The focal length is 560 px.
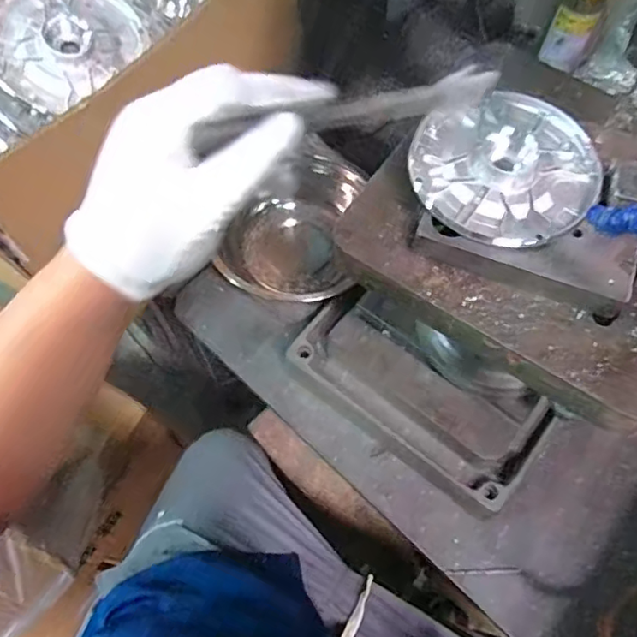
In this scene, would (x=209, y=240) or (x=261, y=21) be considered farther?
(x=261, y=21)

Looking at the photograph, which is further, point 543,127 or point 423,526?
point 423,526

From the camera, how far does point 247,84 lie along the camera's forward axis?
0.892 feet

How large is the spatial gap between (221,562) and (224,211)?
427 mm

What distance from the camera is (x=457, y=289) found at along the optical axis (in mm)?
406

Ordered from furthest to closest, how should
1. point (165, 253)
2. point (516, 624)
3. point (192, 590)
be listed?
point (516, 624) > point (192, 590) > point (165, 253)

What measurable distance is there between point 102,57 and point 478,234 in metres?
0.38

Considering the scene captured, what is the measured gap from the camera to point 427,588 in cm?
103.9

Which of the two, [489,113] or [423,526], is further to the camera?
[423,526]

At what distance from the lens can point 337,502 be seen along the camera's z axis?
3.192ft

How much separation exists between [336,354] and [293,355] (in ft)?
0.17

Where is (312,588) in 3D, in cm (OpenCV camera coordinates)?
(-0.6, 29.4, 59.7)

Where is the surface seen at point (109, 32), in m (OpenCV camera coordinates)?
(-0.190, -0.260, 0.542)

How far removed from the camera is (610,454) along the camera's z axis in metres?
0.69

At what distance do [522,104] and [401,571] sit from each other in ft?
2.91

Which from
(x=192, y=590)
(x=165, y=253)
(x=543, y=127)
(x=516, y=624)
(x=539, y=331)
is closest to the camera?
(x=165, y=253)

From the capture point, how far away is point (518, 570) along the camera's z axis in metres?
0.61

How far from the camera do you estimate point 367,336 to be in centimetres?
64.9

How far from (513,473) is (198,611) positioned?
36.0 centimetres

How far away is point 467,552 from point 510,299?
351mm

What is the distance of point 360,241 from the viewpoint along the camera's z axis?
426 mm

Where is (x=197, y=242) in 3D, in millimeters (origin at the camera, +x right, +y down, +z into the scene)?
(-59, -37, 282)

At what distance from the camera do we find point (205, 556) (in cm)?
57.7
